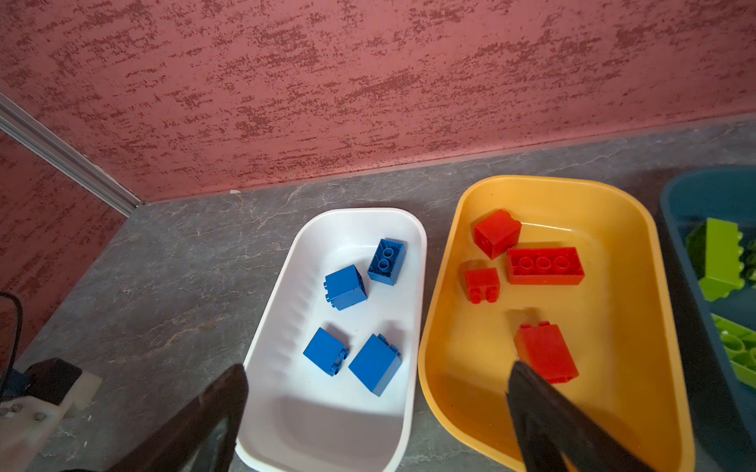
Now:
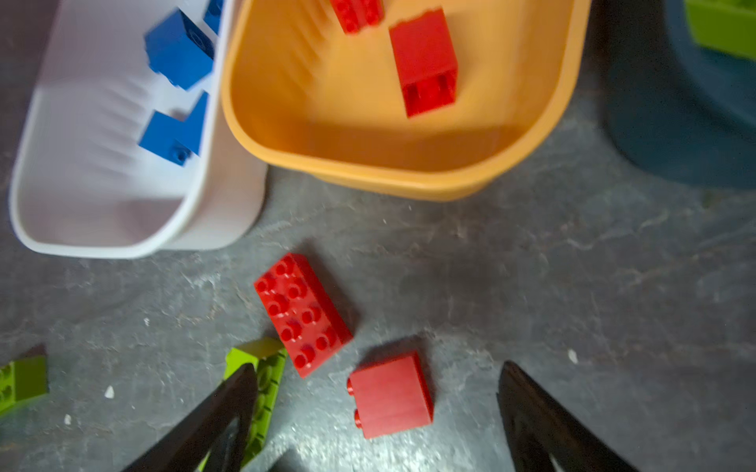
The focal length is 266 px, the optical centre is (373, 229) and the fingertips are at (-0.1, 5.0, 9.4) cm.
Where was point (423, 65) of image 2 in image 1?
[551, 366]
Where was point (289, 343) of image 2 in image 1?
out of view
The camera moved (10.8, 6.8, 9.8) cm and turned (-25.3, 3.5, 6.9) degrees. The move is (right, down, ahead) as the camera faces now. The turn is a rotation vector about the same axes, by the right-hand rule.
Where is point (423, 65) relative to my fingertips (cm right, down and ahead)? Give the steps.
Same point in image 1: (551, 366)
Lens distortion: small, but non-square pixels can throw off triangulation
Estimated depth ≈ 14.6 cm
Right of the camera ≈ 2.8 cm
Down from the camera ≈ -8.4 cm
From the fingertips = (right, down, depth) − fingertips = (2.8, -8.4, 14.6) − (-0.1, 5.0, 9.4) = (2.9, -13.4, 5.2) cm
Between the fingers? no
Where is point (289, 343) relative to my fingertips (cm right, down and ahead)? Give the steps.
Same point in image 1: out of view, so can't triangulate
Estimated depth ≈ 15.6 cm
Right of the camera ≈ -4.9 cm
Down from the camera ≈ 6.3 cm
From the fingertips = (right, down, depth) − fingertips = (-4.9, 6.3, 15.6) − (-0.1, 5.0, 9.4) = (-4.8, 1.3, 6.2) cm
Between the fingers? no
